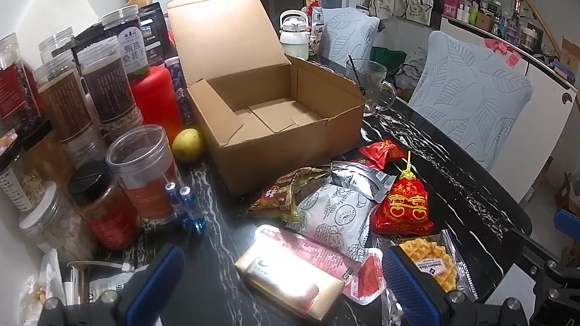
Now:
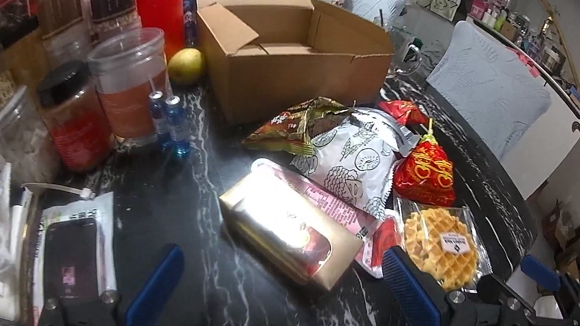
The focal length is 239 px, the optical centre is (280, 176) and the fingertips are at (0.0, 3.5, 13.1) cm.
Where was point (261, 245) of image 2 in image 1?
[270, 294]
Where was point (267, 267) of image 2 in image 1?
[278, 308]
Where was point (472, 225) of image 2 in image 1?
[451, 244]
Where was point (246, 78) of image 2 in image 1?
[240, 159]
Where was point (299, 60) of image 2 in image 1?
[281, 136]
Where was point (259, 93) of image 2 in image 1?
[253, 168]
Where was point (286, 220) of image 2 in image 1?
[285, 274]
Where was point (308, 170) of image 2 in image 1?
[301, 228]
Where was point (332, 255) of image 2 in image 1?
[320, 297]
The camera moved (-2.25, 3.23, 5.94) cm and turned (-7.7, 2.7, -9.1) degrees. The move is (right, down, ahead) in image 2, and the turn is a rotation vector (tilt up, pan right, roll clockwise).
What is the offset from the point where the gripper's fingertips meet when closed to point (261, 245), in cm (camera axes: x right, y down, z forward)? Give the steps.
Match in image 1: (270, 294)
Lens distortion: too large to triangulate
Depth by eye ≈ 16.2 cm
Right of the camera ≈ -1.3 cm
Down from the camera ≈ 4.9 cm
From the fingertips = (right, down, depth) - fingertips = (-1.3, 4.9, 16.2) - (0.0, 3.5, 13.1) = (-1.3, 1.4, 3.1) cm
Is that point where the fingertips would close? no
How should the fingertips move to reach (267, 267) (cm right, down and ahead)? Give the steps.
Match in image 1: (278, 308)
Lens distortion: too large to triangulate
Depth by eye ≈ 17.4 cm
Right of the camera ≈ -1.0 cm
Down from the camera ≈ 7.1 cm
From the fingertips = (right, down, depth) - fingertips = (-1.0, 7.1, 17.4) - (0.0, 3.5, 13.1) = (-1.0, 3.6, 4.3) cm
Is that point where the fingertips would close? no
